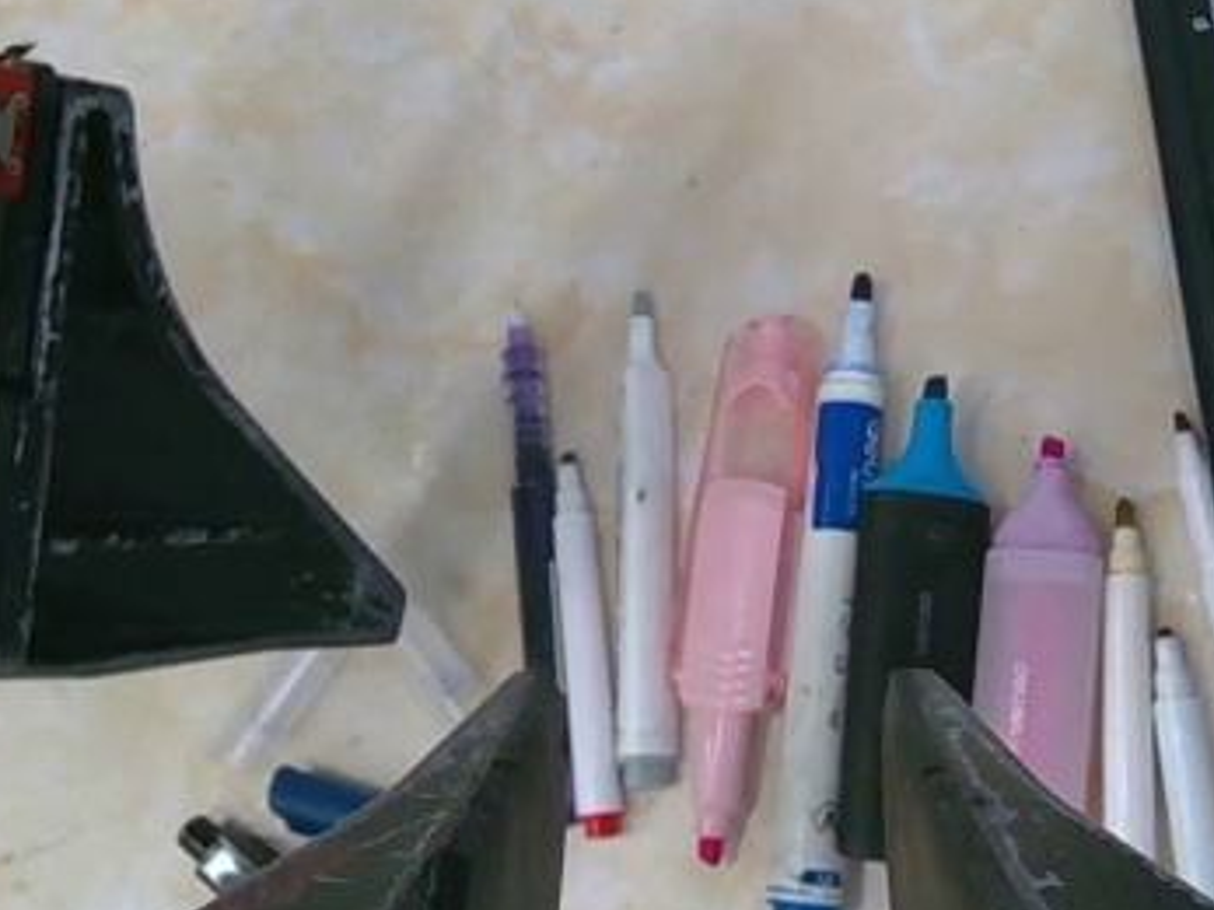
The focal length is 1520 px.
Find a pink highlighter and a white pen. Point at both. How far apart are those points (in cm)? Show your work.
Pink highlighter: pixel (760, 432), depth ≈ 32.9 cm
White pen: pixel (575, 533), depth ≈ 33.9 cm
Difference across the image ≈ 4.7 cm
Depth difference = 33.9 - 32.9 = 1.0 cm
Straight-line distance = sqrt(difference across the image^2 + depth difference^2) = sqrt(4.7^2 + 1.0^2) = 4.8 cm
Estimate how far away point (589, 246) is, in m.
0.36
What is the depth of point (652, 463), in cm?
33.5
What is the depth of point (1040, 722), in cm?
29.6
